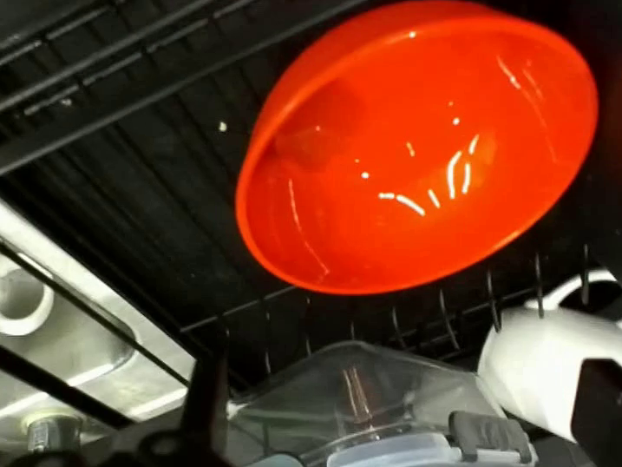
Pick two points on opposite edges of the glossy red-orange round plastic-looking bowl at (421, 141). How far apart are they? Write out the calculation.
True size ≈ 13.1 cm
Edges: (240, 227), (580, 57)
Apparent size = √((580 − 240)² + (227 − 57)²) = 380 px
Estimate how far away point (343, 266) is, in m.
0.287
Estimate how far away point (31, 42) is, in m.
0.225
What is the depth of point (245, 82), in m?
0.271
